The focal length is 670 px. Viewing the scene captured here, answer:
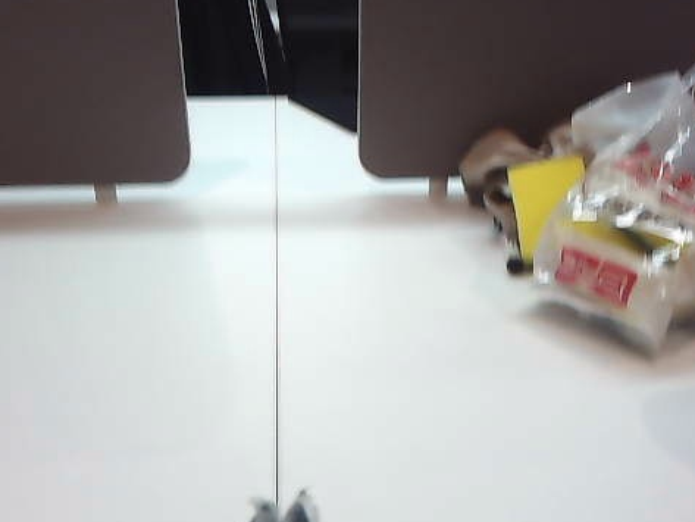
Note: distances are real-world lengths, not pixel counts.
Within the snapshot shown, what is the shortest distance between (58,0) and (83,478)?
533 millimetres

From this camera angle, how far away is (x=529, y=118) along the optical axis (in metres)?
0.78

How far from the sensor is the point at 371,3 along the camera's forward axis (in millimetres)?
721

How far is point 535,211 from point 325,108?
2.667ft

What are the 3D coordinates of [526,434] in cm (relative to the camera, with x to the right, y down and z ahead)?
(10.4, 10.1, 39.2)

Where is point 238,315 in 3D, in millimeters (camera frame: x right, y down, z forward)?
(-86, 43, 528)

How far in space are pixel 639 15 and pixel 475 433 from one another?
56.1cm

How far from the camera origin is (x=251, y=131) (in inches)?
45.24

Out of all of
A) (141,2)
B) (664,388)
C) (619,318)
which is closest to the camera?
(664,388)

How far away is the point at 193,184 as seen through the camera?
0.86 m

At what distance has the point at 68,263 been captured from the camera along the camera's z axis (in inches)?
24.34

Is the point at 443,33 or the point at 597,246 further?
the point at 443,33

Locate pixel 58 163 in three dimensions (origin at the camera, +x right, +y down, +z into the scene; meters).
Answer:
(-0.330, -0.111, 0.762)

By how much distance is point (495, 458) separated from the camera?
37.3 centimetres

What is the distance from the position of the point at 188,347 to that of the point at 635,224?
0.34m

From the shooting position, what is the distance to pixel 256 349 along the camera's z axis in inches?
18.88

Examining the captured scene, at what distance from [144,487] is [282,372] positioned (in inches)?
4.95

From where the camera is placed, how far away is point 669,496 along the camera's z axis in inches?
13.66

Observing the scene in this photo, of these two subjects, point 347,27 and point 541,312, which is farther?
point 347,27

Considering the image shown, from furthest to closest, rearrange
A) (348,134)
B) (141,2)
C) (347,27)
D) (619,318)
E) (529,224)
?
1. (347,27)
2. (348,134)
3. (141,2)
4. (529,224)
5. (619,318)

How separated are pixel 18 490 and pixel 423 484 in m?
0.21

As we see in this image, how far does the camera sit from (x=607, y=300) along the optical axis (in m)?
0.48

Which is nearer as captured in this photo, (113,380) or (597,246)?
(113,380)
